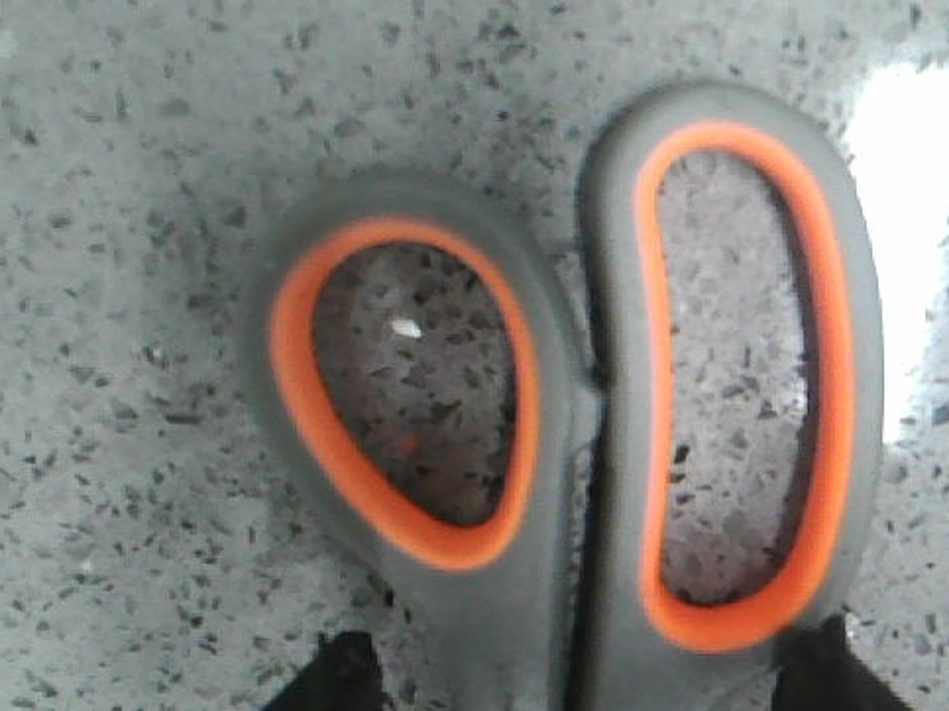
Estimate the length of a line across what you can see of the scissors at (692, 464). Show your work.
Real size ≈ 6.7 cm
Opposite edges: (401, 593), (879, 382)
Size in the image = √((879 − 401)² + (593 − 382)²) = 522 px
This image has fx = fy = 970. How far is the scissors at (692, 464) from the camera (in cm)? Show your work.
Distance from the camera = focal length × real size ÷ size in the image = 970 × 6.7 ÷ 522 = 12.5 cm
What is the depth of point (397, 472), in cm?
13.0
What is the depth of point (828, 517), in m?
0.122
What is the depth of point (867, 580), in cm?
13.0
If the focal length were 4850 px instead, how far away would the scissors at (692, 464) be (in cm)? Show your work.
Distance from the camera = focal length × real size ÷ size in the image = 4850 × 6.7 ÷ 522 = 62.3 cm
